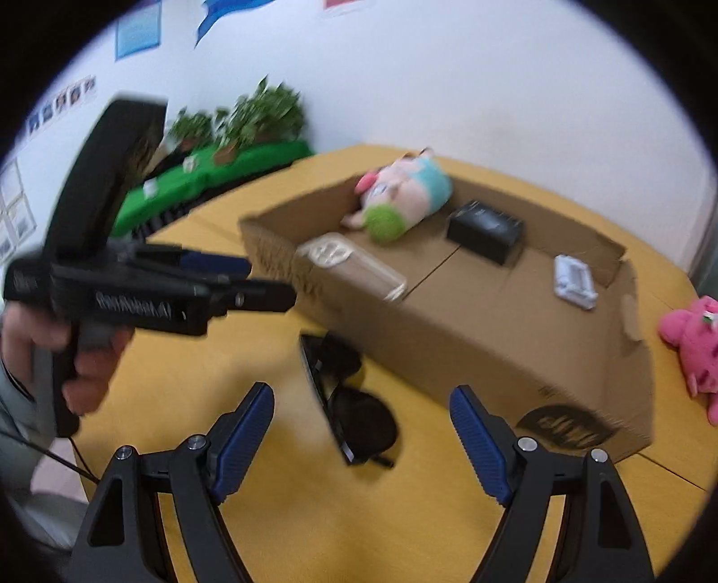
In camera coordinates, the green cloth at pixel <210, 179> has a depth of 88 centimeters.
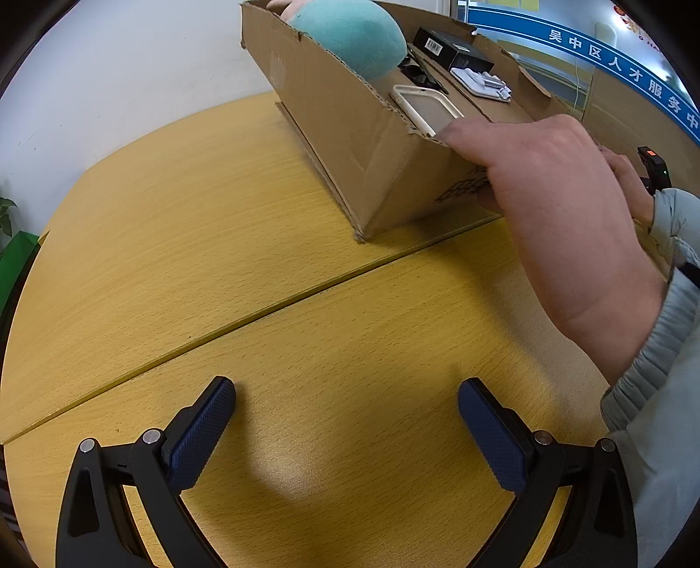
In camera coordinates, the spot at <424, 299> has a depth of 15 centimeters.
